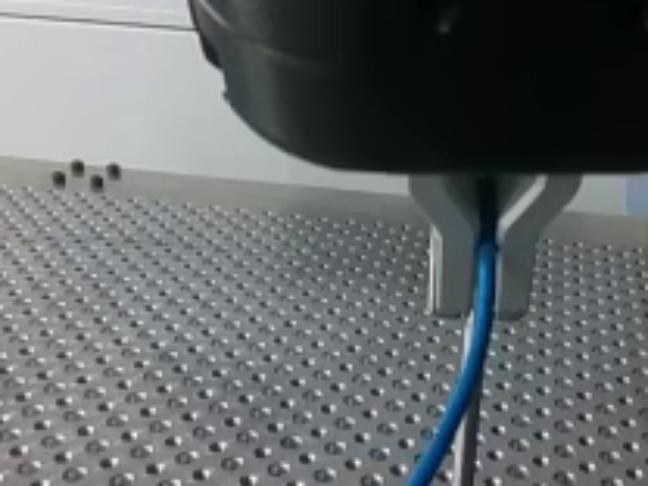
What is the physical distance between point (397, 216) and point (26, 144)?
2.509 feet

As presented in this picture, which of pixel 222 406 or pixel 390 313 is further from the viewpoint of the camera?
pixel 390 313

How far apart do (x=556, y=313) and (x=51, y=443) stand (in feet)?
0.925

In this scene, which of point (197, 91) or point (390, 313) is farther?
point (197, 91)

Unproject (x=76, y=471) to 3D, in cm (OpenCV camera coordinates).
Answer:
(-10.2, 9.5, 40.4)

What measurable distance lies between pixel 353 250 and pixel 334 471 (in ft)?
0.786

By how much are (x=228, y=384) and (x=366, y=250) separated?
0.183 meters

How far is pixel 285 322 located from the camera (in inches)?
20.74

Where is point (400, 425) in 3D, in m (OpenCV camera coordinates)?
(0.035, 0.084, 0.433)

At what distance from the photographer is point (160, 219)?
0.668 m

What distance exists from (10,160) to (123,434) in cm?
41.9

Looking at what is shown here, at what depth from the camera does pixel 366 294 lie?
562 mm

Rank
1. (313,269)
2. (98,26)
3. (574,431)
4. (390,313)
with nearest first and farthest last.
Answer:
(574,431) < (390,313) < (313,269) < (98,26)

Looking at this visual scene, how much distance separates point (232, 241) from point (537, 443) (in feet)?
0.926

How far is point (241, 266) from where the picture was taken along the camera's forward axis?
59.9 cm

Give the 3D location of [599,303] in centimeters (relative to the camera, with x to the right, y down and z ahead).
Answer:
(16.4, 3.6, 55.3)

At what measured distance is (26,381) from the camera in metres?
0.468

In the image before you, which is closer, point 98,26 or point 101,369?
point 101,369

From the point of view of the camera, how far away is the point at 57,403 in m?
0.453

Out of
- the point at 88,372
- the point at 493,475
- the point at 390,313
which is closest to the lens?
the point at 493,475

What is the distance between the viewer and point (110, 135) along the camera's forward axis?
126.9cm

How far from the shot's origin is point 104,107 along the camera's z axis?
125.5 cm

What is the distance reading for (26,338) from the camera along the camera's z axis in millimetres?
511
